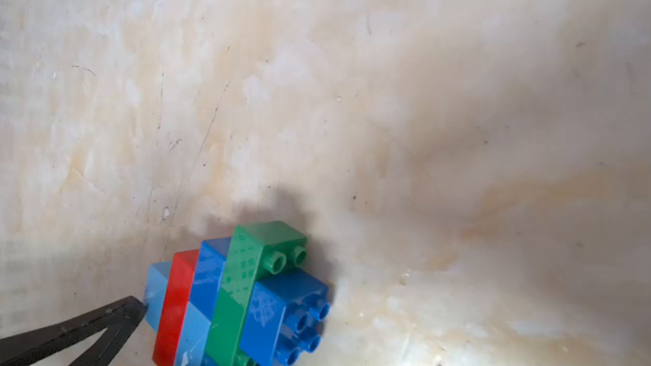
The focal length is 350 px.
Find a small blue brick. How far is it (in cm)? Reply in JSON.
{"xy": [215, 248], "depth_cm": 17.3}
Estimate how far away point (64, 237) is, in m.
0.346
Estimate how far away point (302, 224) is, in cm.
17.9
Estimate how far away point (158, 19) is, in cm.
24.8
